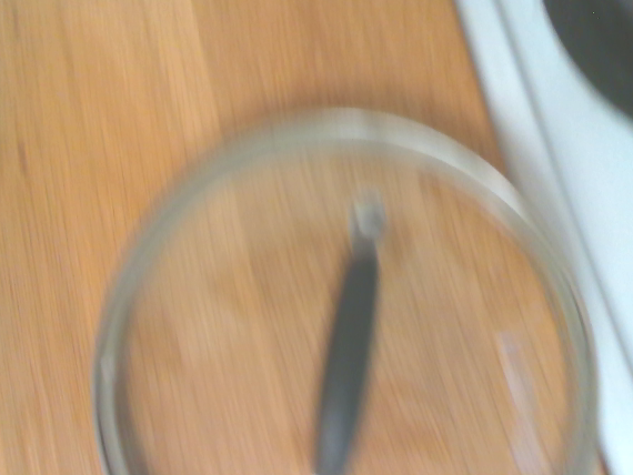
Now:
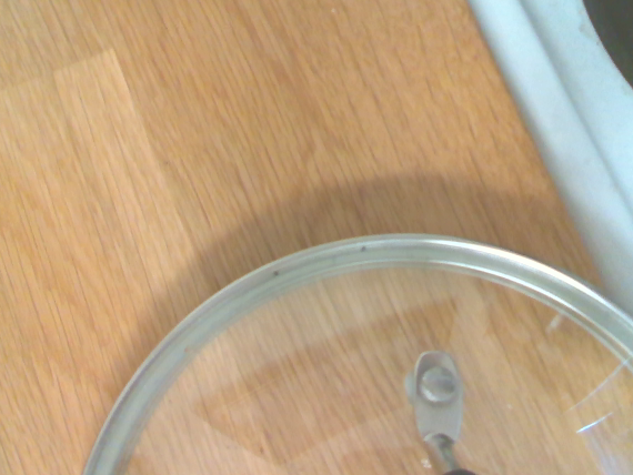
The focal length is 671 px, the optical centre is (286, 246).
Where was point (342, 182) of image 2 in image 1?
[331, 76]
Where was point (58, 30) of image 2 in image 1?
out of view
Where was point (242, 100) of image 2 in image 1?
[267, 14]
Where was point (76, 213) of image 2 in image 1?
[142, 82]
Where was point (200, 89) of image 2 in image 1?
[239, 4]
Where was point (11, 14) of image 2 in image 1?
out of view
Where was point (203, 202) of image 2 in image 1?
[231, 82]
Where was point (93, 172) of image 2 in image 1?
[158, 55]
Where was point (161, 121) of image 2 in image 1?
[209, 24]
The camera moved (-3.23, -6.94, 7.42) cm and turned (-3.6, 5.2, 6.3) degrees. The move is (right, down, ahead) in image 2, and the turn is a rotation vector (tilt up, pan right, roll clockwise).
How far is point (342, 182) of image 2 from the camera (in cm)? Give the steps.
In image 1: (331, 76)
Lens distortion: small
Corrected for the turn = (331, 76) rotated by (3.6, -5.2, -6.3) degrees = (249, 30)
Parallax in y = 30 − 182 = -152 px
Pixels from centre = 30 − 246 = -216 px
Depth = (focal length × move down − pixels from centre × move ahead) / parallax = (671 × (-6.94) − (-216) × 7.42) / (-152) = (-4656.74 − (-1602.72)) / (-152) = -3054.02 / (-152) = 20.1 cm
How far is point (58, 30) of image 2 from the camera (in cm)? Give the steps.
In image 1: out of view, so can't triangulate
Depth ≈ 20.7 cm
